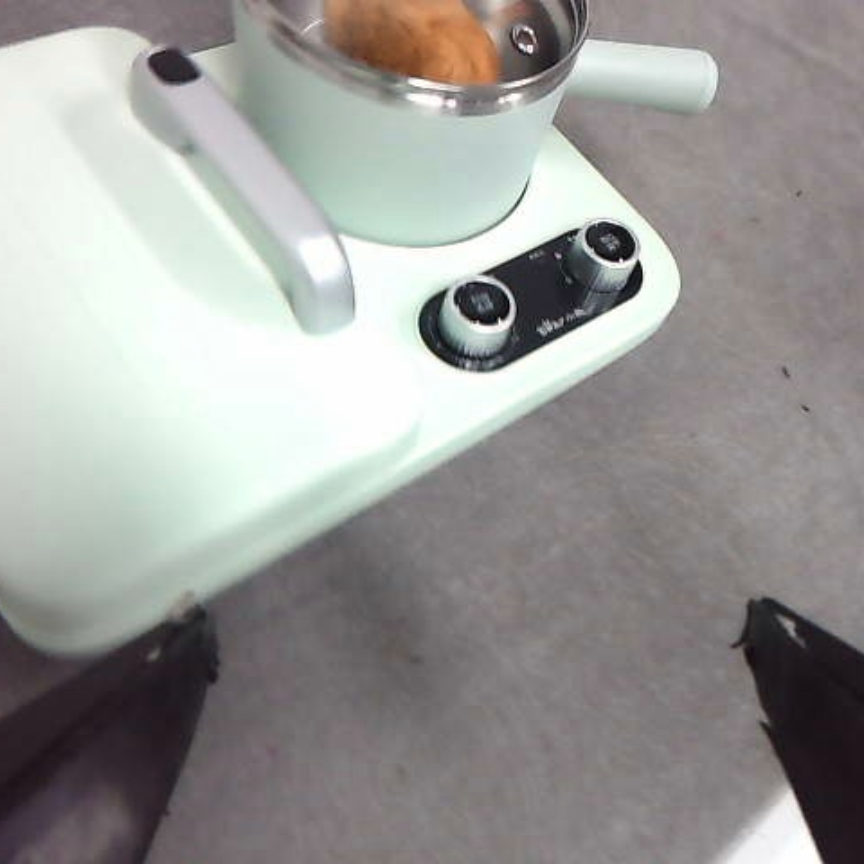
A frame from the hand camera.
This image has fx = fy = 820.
### For the steamer near column 398, row 162, give the up-or-down offset from the gripper's boresight in the wrist image. In m, please. Format: JSON Use signs: + is up.
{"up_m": 0.057}

### Left of the end effector or right of it, where's the orange-brown potato near column 416, row 40? Format: JSON
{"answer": "left"}

### how far forward must the claw go to be level with the steamer near column 398, row 162
In m, please. Format: JSON
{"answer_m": 0.265}

### In the gripper's frame of reference, is the orange-brown potato near column 416, row 40 up or down from the jaws' axis, and how much? In m, please. Format: JSON Count up as positive.
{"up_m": 0.106}

### How far is the steamer near column 398, row 162 laterally from where the fingertips are? In m, please. Format: JSON Count right as positive.
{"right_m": -0.037}

